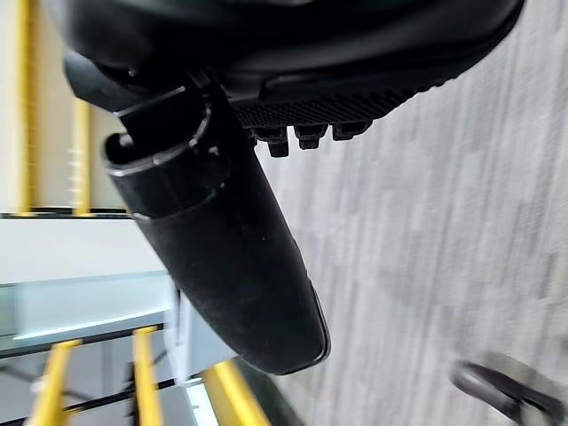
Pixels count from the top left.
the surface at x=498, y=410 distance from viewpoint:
21.4 in.
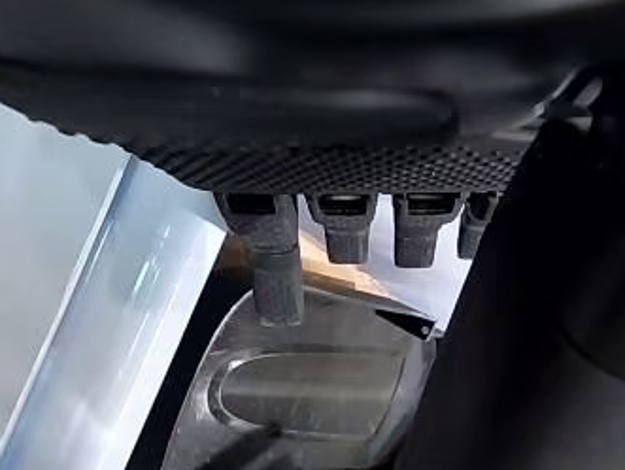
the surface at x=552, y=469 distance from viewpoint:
2.2 in.
